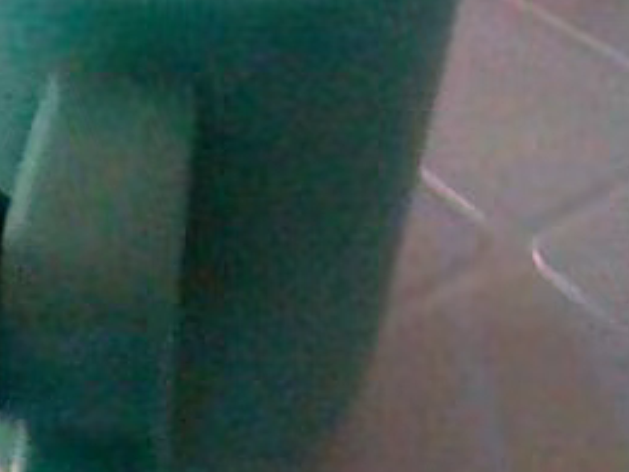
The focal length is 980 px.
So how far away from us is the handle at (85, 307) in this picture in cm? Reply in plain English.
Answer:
It's 7 centimetres away.
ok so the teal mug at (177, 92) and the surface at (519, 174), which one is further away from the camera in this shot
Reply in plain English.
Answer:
It's the surface at (519, 174).
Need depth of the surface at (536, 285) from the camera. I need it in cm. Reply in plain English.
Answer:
Close to 22 centimetres.
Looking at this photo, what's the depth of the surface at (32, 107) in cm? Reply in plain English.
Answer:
It's about 10 centimetres away.
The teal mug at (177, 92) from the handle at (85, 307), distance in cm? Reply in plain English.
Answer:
The distance is about 3 centimetres.
